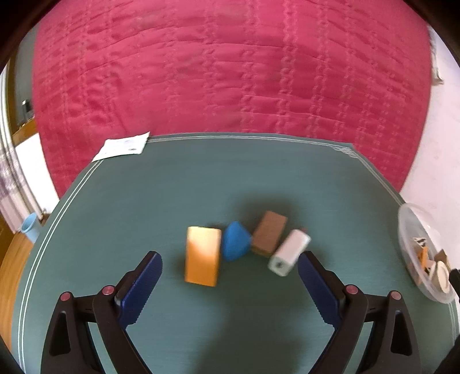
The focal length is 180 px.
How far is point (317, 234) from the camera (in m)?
0.215
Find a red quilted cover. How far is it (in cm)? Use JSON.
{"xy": [342, 70], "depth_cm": 32.9}
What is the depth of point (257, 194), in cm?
27.0
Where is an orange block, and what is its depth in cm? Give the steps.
Pixel: (203, 240)
Opposite edges: (185, 255), (219, 257)
Apparent span = √((219 - 185)² + (257 - 255)²) = 34 px
Physical span ≈ 3.3 cm
Distance from the camera = focal length × physical span / apparent span = 180 × 3.3 / 34 = 17.5 cm
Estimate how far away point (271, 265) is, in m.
0.172
